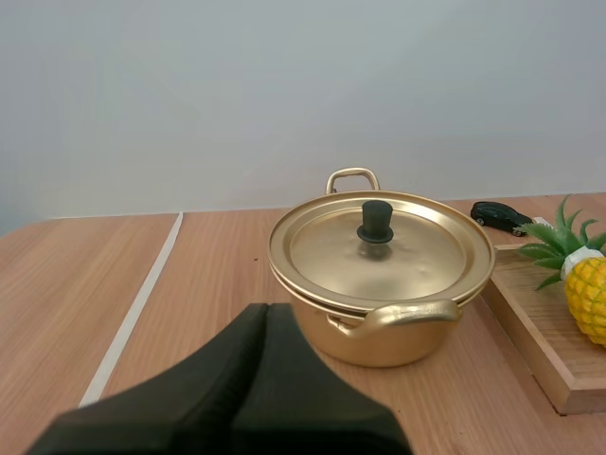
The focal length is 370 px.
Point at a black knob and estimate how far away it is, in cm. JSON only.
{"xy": [375, 231], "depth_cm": 27.7}
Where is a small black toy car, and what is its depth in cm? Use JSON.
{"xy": [497, 215], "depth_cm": 42.7}
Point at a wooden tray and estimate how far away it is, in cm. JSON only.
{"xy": [566, 364], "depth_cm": 25.8}
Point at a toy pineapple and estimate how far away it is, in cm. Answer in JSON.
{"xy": [573, 255], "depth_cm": 29.1}
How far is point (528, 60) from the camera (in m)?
0.417
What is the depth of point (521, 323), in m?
0.274
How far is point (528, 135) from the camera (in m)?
0.464
